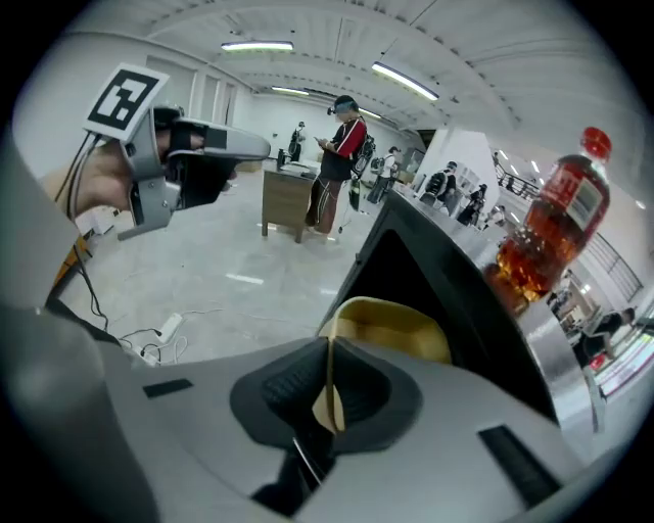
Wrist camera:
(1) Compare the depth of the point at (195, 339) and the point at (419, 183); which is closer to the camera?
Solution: the point at (195, 339)
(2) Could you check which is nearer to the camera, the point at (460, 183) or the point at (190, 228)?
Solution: the point at (190, 228)
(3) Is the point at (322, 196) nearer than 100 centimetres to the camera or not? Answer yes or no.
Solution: no
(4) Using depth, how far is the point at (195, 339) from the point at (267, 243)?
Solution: 113 centimetres
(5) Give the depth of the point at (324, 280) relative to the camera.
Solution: 145 centimetres
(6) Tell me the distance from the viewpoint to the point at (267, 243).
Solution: 162 centimetres
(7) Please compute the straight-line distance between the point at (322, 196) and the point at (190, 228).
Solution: 160 centimetres
